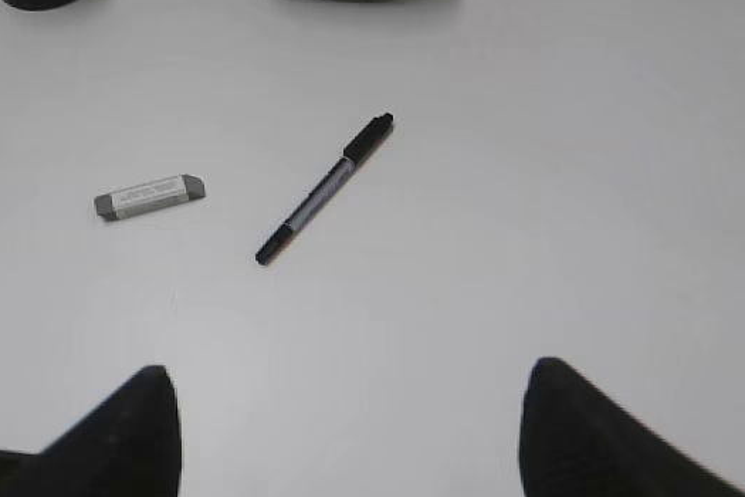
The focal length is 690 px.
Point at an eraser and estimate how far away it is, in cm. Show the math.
Location: (121, 205)
Endpoints: (97, 210), (201, 183)
Apparent span = sqrt((201 - 97)**2 + (210 - 183)**2) = 107 px
True span ~ 6.3 cm
Distance = focal length * true span / apparent span = 690 * 6.3 / 107 = 40.6 cm
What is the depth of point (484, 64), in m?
0.495
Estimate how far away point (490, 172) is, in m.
0.444
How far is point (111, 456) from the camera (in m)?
0.090
